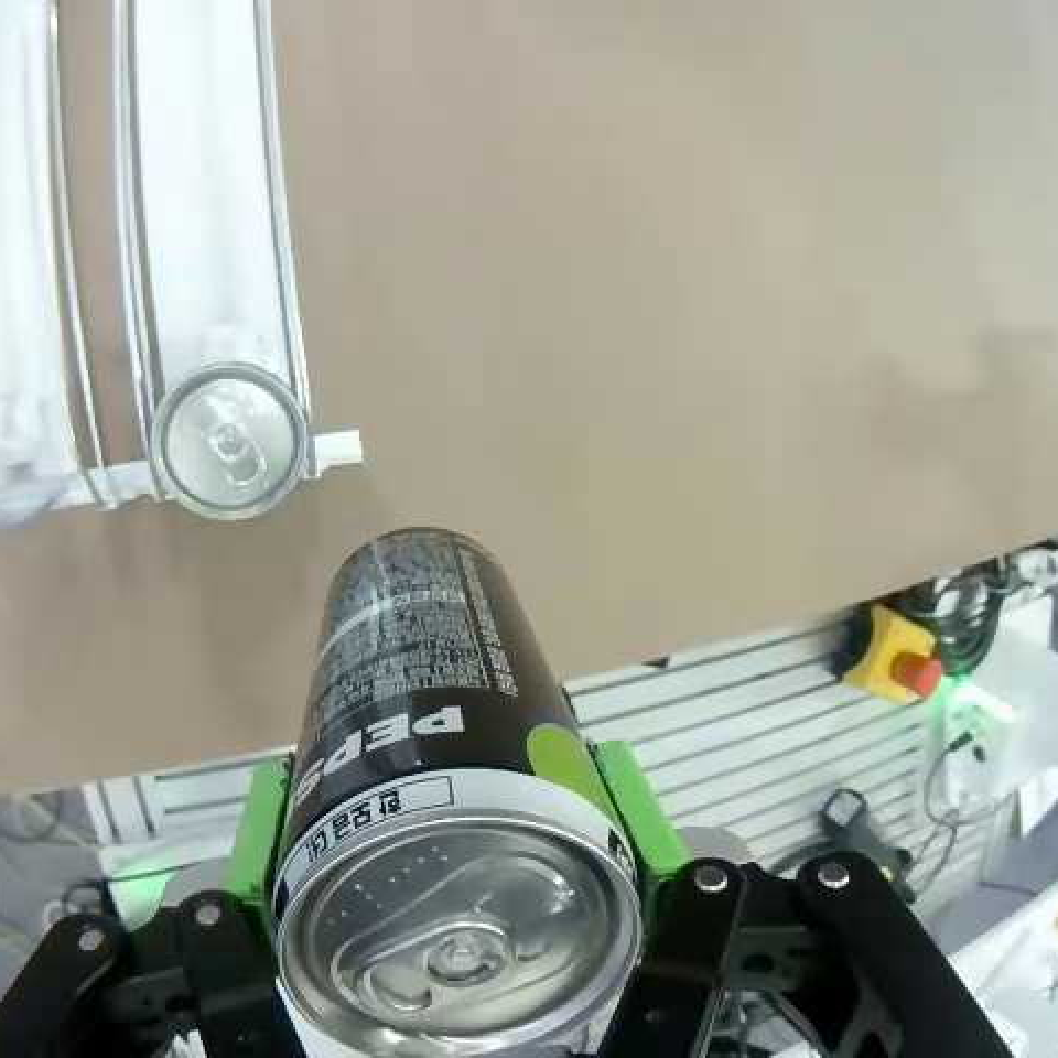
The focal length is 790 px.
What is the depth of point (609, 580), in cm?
48.1
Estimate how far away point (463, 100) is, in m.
0.40
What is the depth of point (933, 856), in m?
0.82
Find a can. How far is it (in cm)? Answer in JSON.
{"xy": [459, 909], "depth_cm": 10.4}
